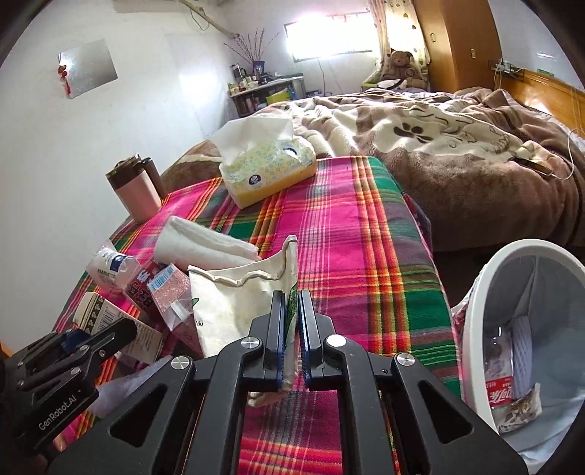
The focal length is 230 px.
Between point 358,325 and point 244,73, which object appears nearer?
point 358,325

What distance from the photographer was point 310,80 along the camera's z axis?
2.052 meters

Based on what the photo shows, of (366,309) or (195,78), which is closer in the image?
(366,309)

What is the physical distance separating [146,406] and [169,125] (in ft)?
5.962

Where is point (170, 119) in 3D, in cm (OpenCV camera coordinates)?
(-88.0, -93.4, 135.8)

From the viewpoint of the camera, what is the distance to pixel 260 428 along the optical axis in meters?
0.110

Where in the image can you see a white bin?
[477,329]

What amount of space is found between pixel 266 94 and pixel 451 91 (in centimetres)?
186.7

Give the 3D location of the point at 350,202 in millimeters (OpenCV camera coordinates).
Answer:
(78, -49, 263)

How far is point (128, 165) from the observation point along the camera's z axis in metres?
0.342

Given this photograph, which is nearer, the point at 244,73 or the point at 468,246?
the point at 468,246

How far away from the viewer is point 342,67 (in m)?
1.863

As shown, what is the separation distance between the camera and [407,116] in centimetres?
57.3

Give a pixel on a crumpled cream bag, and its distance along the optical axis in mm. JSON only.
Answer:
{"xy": [234, 303], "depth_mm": 130}

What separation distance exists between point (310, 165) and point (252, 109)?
229.9 centimetres

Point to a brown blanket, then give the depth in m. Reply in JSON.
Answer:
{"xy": [456, 164], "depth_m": 0.397}

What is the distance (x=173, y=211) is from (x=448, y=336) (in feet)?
1.439

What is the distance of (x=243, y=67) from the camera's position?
2011mm

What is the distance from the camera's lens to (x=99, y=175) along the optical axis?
92.2cm

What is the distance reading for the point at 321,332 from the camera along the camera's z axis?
8.6 cm
